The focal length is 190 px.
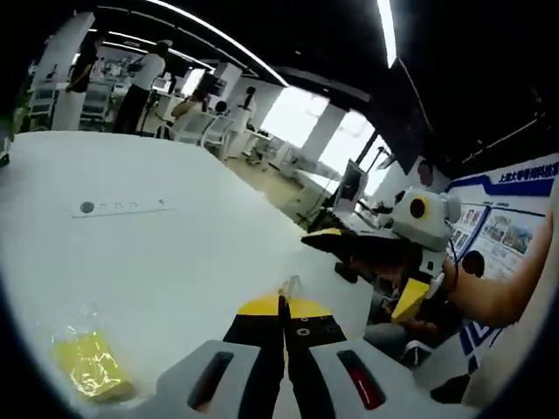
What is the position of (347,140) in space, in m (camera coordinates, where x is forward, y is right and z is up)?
(4.398, 1.680, 1.820)

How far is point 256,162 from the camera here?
4.593m

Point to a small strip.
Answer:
(119,206)

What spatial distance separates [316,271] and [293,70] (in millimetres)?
5144

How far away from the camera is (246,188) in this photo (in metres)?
0.812

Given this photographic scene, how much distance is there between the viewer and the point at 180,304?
0.769 feet

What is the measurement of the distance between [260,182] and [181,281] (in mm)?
3474

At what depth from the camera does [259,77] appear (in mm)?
5233

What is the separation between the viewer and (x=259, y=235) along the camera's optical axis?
54.9 centimetres

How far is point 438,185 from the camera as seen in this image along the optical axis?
3.326 meters

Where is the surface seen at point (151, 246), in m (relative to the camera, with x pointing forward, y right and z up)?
(0.290, -0.257, -0.072)

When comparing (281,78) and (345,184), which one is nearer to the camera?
(345,184)

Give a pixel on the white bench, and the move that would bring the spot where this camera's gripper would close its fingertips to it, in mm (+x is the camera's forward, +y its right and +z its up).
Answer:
(175,253), offset (190, -211, -37)

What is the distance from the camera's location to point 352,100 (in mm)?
3759

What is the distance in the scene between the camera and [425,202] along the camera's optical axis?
166 mm

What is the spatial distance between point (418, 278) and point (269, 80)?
6611 millimetres

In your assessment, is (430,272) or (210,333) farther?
(210,333)

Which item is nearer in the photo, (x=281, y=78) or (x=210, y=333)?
(x=210, y=333)

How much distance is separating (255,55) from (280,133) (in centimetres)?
243.0

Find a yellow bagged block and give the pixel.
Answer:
(88, 365)
